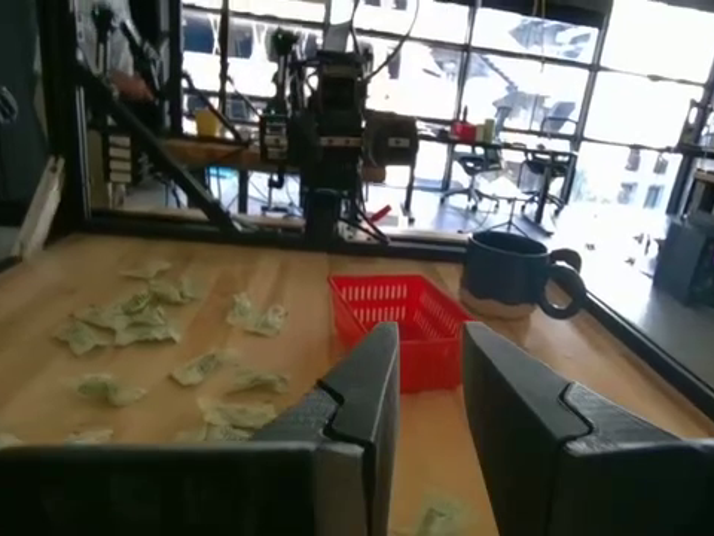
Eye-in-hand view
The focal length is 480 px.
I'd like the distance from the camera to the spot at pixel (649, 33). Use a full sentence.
The camera depth at the spot at pixel (649, 33) is 146.3 inches.
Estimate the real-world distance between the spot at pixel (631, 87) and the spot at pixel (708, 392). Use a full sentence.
A string stretched from the spot at pixel (631, 87) to the spot at pixel (708, 392) would measure 165.5 inches.
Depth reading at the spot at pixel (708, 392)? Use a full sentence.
From where the picture was taken, the spot at pixel (708, 392) is about 17.1 inches away.
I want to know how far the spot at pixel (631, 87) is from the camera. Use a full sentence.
Measured from the camera, the spot at pixel (631, 87) is 149.8 inches away.
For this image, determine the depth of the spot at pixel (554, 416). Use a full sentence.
From the lens, the spot at pixel (554, 416) is about 2.5 inches away.
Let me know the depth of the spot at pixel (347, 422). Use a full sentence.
From where the picture was taken, the spot at pixel (347, 422) is about 2.5 inches away.
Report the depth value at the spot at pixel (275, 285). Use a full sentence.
The range from the camera to the spot at pixel (275, 285) is 24.6 inches.
